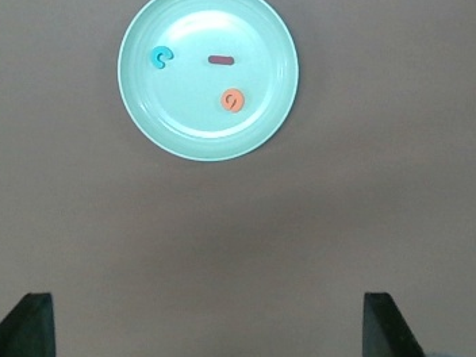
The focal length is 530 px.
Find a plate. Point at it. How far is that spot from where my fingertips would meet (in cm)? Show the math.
Where the fingertips would meet: at (210, 304), depth: about 16.4 cm
Plate: at (207, 69), depth: about 58.9 cm
Forward = object depth - fingertip depth = 58.9 - 16.4 = 42.5 cm
Right of the fingertips: about -3.0 cm
Down from the fingertips: about -10.3 cm
Total distance = sqrt(forward^2 + right^2 + down^2) = sqrt(42.5^2 + (-3.0)^2 + (-10.3)^2) = 43.8 cm
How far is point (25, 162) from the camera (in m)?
0.612
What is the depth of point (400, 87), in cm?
59.5
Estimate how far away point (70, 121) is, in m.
0.605
